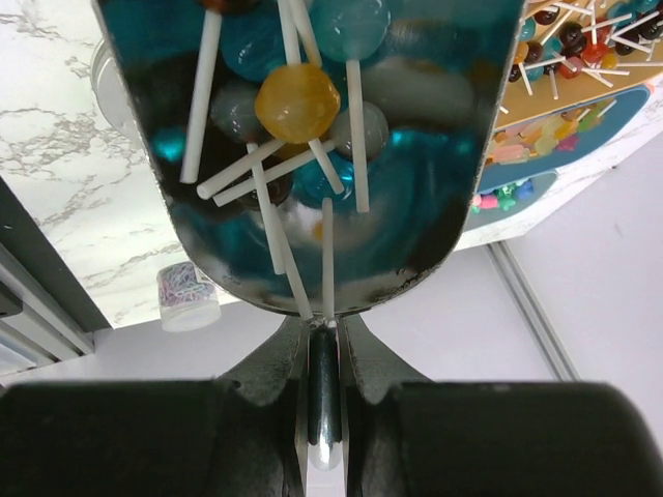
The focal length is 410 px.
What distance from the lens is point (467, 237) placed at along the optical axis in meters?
0.659

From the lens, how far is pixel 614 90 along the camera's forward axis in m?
0.297

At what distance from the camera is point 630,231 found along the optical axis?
586 millimetres

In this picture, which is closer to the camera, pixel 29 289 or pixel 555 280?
pixel 29 289

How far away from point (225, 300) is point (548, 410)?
0.542m

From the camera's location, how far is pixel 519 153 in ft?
1.246

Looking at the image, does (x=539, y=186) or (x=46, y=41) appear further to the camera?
(x=539, y=186)

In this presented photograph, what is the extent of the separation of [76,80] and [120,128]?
3.0 cm

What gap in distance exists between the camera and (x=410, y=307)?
2.337 ft

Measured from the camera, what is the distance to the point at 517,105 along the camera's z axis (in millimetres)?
293

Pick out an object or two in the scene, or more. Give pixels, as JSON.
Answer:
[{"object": "small clear jar", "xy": [186, 295]}, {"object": "shiny blue scoop", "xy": [414, 238]}]

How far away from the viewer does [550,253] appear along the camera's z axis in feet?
2.353

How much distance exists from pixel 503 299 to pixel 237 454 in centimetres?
81.1

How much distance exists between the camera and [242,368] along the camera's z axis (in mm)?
82

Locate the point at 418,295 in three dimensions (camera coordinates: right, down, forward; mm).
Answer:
(158, 83, 726)

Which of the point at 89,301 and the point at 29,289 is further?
the point at 89,301

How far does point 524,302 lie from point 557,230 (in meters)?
0.150

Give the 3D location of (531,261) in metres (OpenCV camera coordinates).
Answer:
(0.379, 0.022, 0.755)
